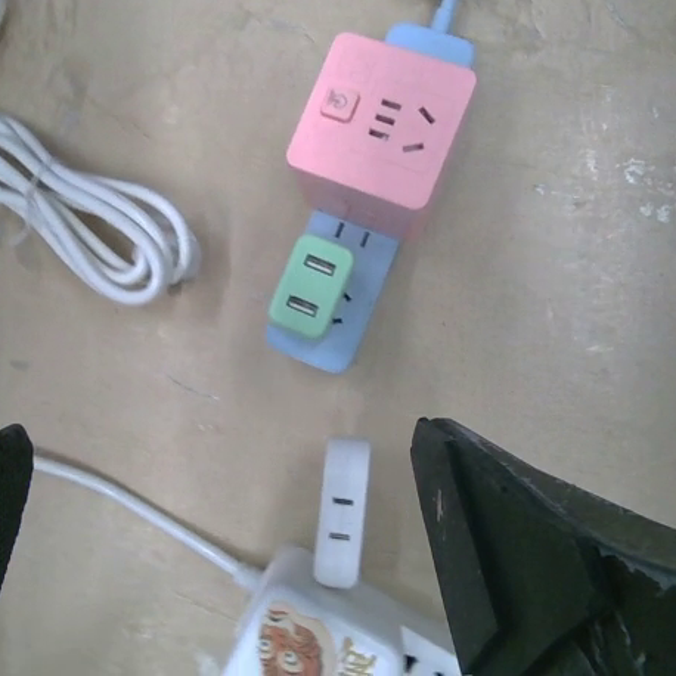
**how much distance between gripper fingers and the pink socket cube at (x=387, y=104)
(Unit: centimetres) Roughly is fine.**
16

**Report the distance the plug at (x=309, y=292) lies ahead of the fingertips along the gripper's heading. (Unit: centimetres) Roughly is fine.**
10

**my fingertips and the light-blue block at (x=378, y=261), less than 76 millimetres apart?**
Nope

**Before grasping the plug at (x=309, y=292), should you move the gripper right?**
Yep

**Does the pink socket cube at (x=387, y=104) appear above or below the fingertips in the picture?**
Above

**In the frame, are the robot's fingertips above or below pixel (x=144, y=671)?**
Above

